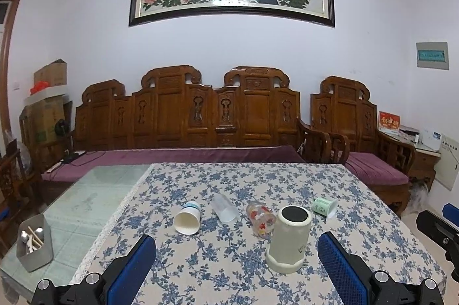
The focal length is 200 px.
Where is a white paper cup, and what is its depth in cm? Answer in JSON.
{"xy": [187, 218], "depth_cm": 50.2}
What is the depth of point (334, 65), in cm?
142.2
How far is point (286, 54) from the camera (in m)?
1.41
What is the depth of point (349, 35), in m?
1.29
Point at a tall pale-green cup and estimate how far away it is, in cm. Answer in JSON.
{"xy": [289, 240], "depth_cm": 36.6}
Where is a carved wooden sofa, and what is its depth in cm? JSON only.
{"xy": [188, 126], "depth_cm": 155.3}
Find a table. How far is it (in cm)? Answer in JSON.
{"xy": [205, 300], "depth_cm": 33.9}
